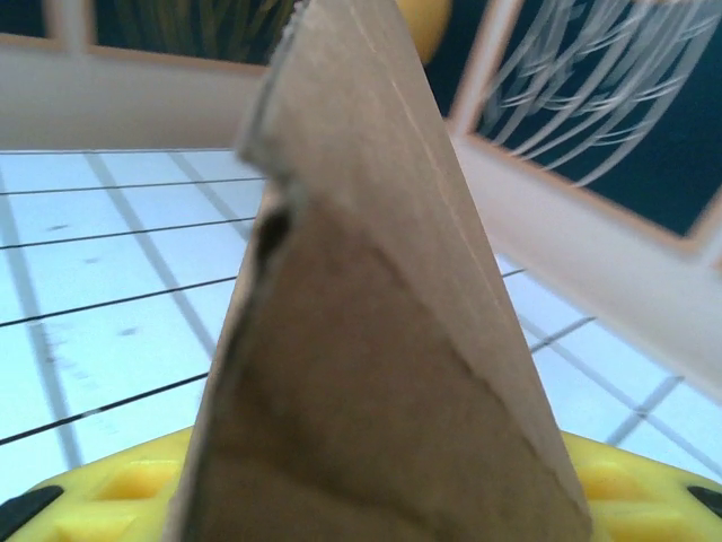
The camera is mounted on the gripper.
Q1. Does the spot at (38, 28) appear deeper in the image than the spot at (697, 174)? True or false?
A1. True

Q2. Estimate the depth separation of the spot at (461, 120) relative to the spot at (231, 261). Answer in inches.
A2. 8.4

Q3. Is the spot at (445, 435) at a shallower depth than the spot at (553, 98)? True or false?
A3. True

